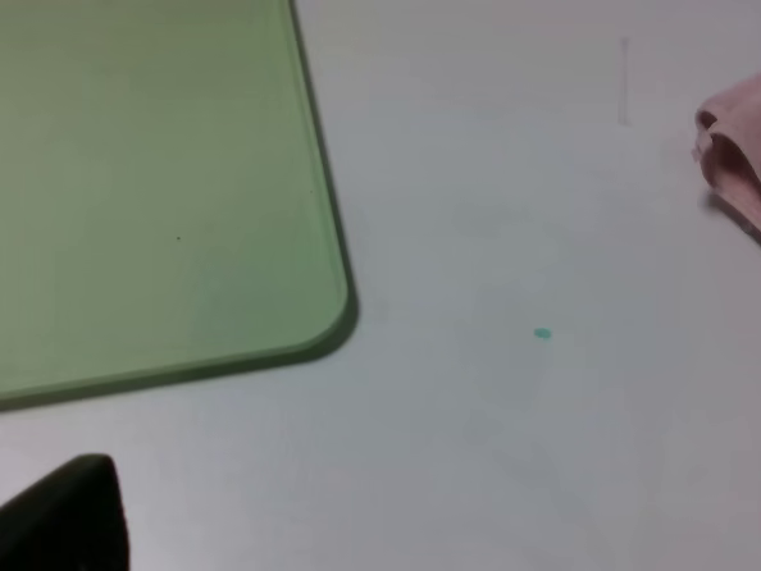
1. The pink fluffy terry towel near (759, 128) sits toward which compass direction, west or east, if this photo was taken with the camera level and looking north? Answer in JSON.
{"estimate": "east"}
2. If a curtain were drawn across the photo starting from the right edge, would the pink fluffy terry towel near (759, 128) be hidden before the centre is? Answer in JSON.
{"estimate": "yes"}
